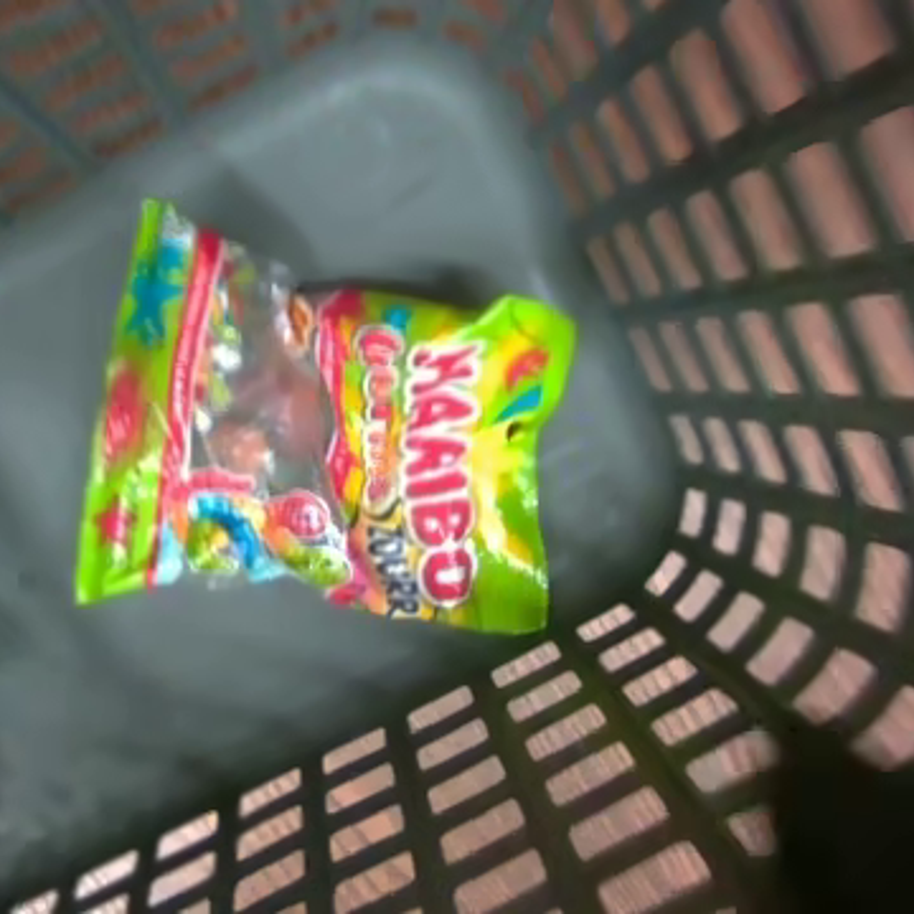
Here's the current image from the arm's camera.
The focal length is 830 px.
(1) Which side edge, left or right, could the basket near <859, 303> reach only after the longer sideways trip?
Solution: Left.
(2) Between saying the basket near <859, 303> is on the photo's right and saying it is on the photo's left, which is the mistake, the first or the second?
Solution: The second.
